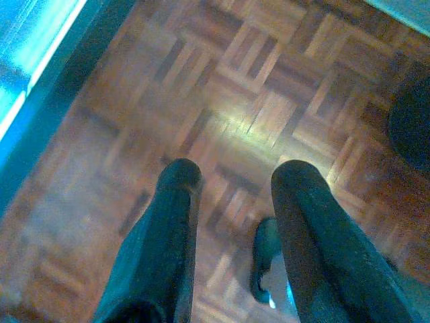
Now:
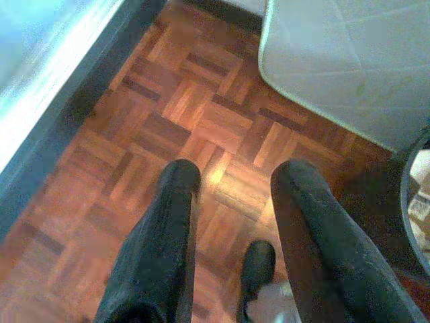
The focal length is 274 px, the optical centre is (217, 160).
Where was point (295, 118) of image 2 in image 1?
[349, 9]
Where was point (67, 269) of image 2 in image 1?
[122, 148]
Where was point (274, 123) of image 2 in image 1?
[327, 13]
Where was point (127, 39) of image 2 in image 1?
out of view
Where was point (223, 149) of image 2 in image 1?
[274, 38]
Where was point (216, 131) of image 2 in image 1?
[268, 20]
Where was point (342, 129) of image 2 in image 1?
[395, 22]
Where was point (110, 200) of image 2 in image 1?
[162, 84]
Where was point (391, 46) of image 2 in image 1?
out of view
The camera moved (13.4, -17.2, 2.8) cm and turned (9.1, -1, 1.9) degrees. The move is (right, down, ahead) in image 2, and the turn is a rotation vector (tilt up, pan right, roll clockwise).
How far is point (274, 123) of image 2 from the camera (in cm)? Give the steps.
Match in image 1: (327, 13)
Lens distortion: small
Without the rotation = (327, 13) rotated by (-9.1, 1, -1.9) degrees = (321, 61)
Shift in y = 61 - 123 = -62 px
Pixels from centre = 61 - 160 = -99 px
Depth = (focal length × move down - pixels from centre × move ahead) / shift = (274 × (-17.2) - (-99) × 2.8) / (-62) = (-4712.8 - (-277.2)) / (-62) = -4435.6 / (-62) = 71.5 cm
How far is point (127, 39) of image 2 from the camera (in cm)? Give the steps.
Match in image 1: out of view, so can't triangulate
Depth ≈ 71.7 cm
